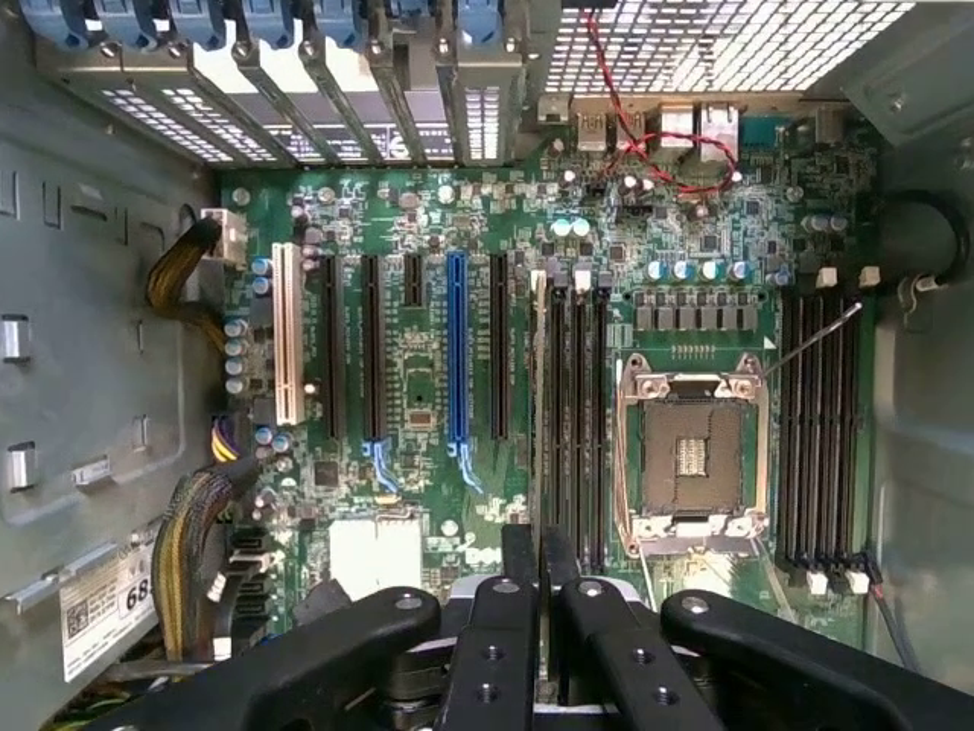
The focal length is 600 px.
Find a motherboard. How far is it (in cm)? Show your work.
Position in the image: (556, 338)
Endpoints: (225, 367), (870, 382)
Span in pixels = sqrt((870 - 225)^2 + (382 - 367)^2) = 645 px
Physical span ≈ 31.7 cm
Depth = focal length * physical span / span in pixels = 600 * 31.7 / 645 = 29.5 cm
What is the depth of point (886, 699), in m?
0.075
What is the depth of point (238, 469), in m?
0.233
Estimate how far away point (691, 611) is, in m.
0.101
